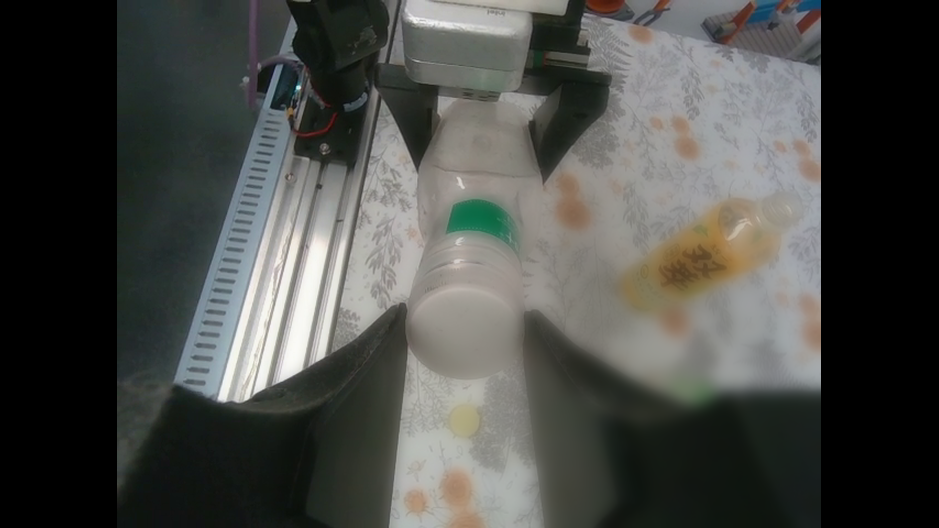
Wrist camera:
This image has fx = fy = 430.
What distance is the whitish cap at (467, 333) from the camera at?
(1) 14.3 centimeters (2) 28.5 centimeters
(1)

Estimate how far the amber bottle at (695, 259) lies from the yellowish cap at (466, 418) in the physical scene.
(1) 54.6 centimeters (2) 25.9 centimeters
(2)

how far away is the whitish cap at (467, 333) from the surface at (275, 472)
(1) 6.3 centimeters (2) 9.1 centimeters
(2)

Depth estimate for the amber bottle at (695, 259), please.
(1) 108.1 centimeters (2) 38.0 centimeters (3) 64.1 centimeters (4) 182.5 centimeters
(2)

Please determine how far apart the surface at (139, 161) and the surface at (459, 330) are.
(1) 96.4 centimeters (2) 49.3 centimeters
(2)

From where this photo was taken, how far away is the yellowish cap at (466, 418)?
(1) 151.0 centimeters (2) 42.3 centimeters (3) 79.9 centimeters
(2)

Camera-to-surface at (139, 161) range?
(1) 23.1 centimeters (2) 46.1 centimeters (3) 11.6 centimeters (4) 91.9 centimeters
(2)

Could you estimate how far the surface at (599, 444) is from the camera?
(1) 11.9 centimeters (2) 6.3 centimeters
(2)

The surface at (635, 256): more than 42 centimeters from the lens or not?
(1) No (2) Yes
(2)

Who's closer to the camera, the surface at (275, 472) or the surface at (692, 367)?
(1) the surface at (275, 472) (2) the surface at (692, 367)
(1)

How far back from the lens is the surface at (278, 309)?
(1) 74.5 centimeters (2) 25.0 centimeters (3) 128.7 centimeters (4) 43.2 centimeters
(4)

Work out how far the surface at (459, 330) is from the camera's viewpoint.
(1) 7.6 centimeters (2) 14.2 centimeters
(2)

